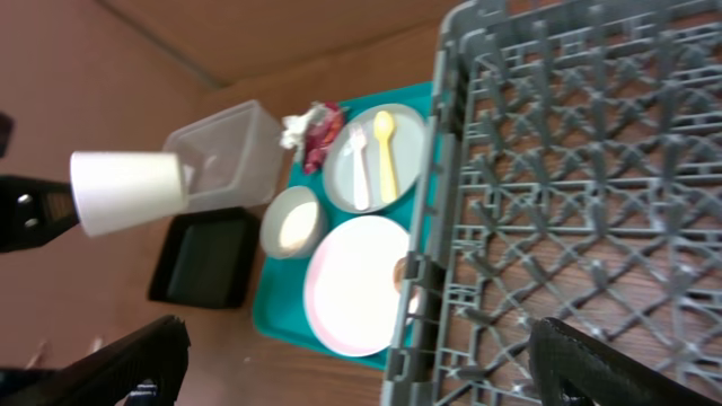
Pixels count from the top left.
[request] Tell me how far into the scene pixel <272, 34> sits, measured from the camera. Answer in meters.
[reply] ~0.774 meters
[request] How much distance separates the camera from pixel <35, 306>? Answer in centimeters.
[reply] ~78.4 centimeters
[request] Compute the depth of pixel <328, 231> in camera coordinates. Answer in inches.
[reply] ~22.7 inches
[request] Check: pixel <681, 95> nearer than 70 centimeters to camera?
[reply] yes
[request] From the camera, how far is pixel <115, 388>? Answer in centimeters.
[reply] ~6.8 centimeters
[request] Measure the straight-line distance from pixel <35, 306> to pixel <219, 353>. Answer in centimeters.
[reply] ~48.8 centimeters
